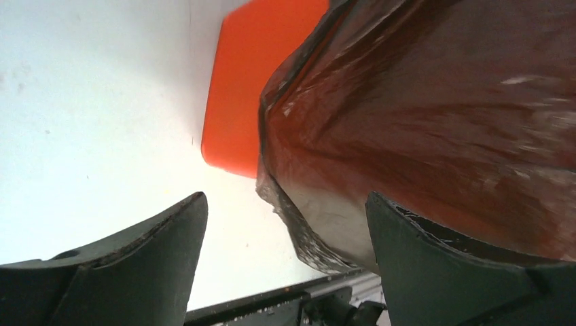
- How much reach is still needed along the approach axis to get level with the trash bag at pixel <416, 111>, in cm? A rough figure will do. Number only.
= 5
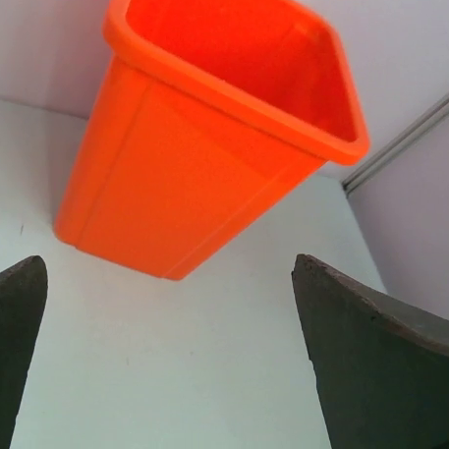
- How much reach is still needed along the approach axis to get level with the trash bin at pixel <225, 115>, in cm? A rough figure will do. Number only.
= 25
